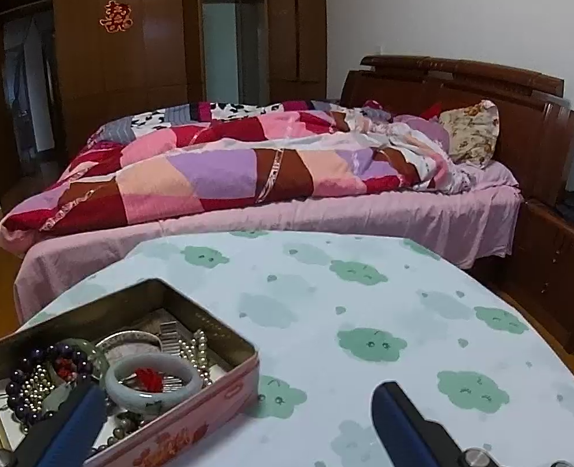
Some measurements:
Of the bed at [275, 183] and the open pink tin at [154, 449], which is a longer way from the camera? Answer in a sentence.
My answer is the bed.
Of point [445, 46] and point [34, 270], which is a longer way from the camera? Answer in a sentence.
My answer is point [445, 46].
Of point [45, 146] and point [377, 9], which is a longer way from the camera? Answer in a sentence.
My answer is point [45, 146].
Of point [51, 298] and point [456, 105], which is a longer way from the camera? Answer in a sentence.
My answer is point [456, 105].
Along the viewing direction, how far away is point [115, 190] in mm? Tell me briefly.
883mm from the camera.
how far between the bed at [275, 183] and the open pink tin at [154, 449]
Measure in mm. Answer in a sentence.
I'd say 902mm.
